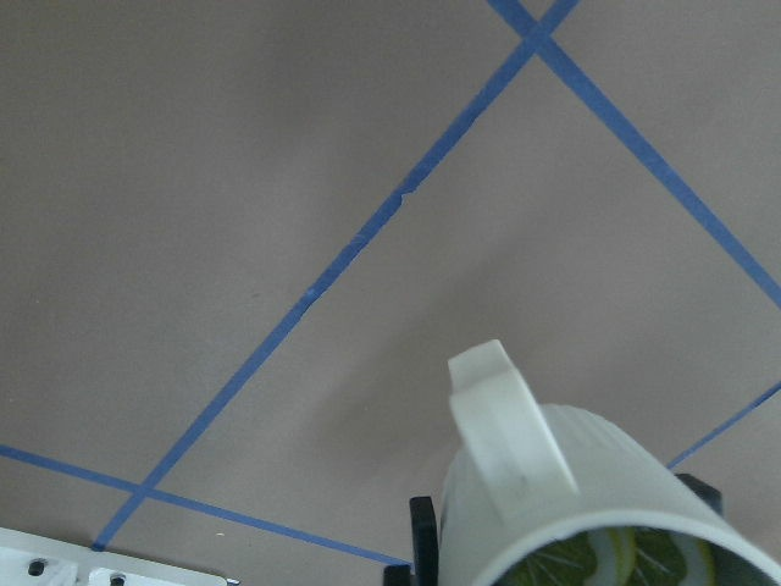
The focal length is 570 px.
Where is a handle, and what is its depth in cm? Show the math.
Position in the image: (510, 444)
Endpoints: (467, 449), (541, 412)
Apparent span = √((541 - 467)² + (449 - 412)²) = 83 px
True span ≈ 2.2 cm
Depth = focal length · true span / apparent span = 570 · 2.2 / 83 = 15.1 cm
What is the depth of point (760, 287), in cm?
41.1
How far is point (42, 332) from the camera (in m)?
0.320
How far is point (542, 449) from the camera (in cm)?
14.5
